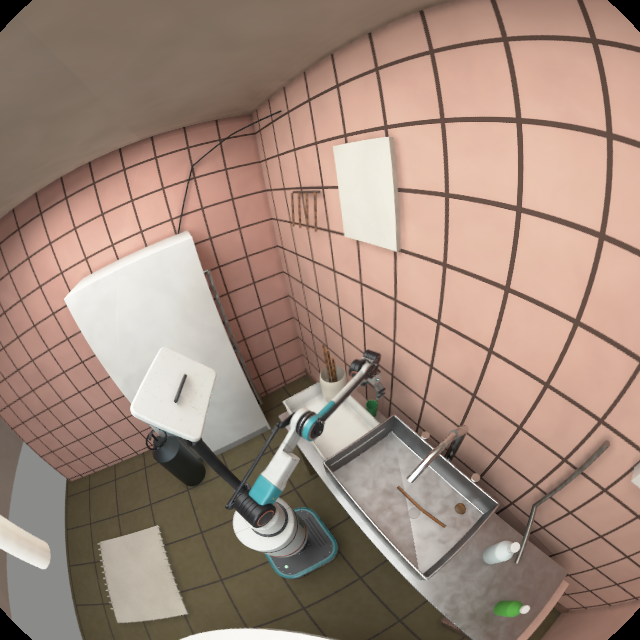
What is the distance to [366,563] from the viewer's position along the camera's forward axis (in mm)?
1199

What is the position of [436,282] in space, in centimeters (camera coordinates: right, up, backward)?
(42.3, 13.6, -87.0)

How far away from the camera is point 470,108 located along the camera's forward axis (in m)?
0.450

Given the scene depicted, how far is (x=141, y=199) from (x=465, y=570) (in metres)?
2.706

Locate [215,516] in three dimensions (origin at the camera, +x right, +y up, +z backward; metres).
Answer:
(-0.858, -1.613, -1.580)

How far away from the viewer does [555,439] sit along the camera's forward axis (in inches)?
22.26

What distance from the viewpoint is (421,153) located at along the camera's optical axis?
0.670 meters

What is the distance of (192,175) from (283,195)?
2.266 ft

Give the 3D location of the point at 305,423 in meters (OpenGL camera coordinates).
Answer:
(-0.052, -0.373, -0.885)

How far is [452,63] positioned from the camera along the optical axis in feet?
1.294

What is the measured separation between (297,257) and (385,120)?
122.9 cm

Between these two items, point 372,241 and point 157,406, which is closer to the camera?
point 157,406

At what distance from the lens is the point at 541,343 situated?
0.568 metres

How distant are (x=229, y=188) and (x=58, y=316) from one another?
168.4 cm

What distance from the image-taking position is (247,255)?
198.7cm

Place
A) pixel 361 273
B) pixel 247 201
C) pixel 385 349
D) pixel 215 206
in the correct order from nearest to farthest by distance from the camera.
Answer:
pixel 361 273
pixel 385 349
pixel 215 206
pixel 247 201

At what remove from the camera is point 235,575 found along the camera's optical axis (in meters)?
1.152

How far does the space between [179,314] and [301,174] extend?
1118 millimetres

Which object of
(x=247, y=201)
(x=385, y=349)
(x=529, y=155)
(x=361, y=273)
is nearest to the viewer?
(x=529, y=155)

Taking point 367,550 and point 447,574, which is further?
point 367,550

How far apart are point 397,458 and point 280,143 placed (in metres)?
1.905

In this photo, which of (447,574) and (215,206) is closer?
(447,574)

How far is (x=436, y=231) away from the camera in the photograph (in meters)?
0.775
